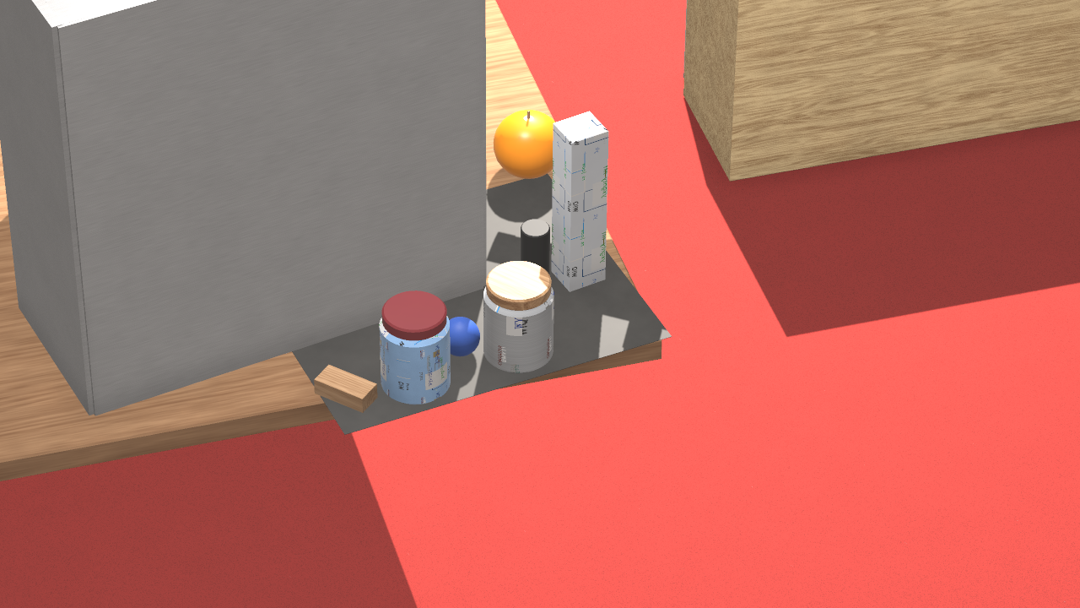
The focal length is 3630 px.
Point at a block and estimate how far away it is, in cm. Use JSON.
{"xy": [345, 388], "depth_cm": 384.3}
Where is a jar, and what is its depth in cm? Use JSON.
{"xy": [414, 348], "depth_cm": 379.6}
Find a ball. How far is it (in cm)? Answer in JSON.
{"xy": [463, 336], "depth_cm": 388.7}
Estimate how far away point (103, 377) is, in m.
3.811
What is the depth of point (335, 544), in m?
4.576
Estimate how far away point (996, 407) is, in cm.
478.5
